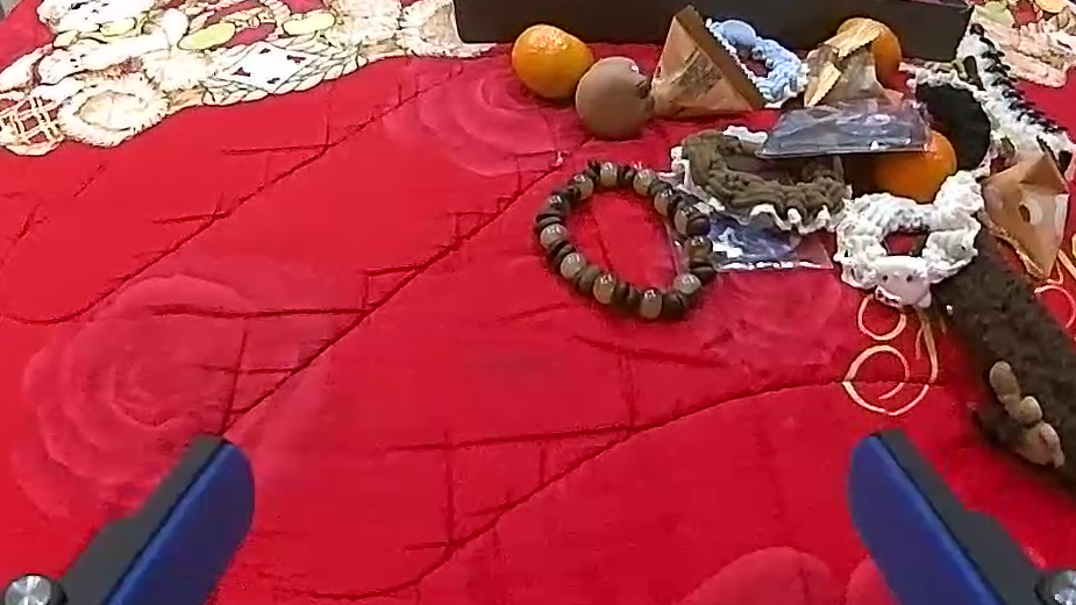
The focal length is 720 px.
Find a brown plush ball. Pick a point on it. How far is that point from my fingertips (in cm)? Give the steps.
Where the fingertips would meet: pixel (551, 415), depth ≈ 13.1 cm
Brown plush ball: pixel (613, 94), depth ≈ 30.5 cm
Forward = object depth − fingertip depth = 30.5 − 13.1 = 17.4 cm
Right of the fingertips ≈ 2.7 cm
Down from the fingertips ≈ -9.3 cm
Distance = √(forward² + right² + down²) = √(17.4² + 2.7² + (-9.3)²) = 19.9 cm
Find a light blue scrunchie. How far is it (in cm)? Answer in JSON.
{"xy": [781, 84], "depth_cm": 33.6}
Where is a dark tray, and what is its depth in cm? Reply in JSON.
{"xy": [619, 11], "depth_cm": 37.4}
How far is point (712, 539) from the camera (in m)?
0.180
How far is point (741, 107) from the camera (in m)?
0.331
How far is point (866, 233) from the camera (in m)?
0.253
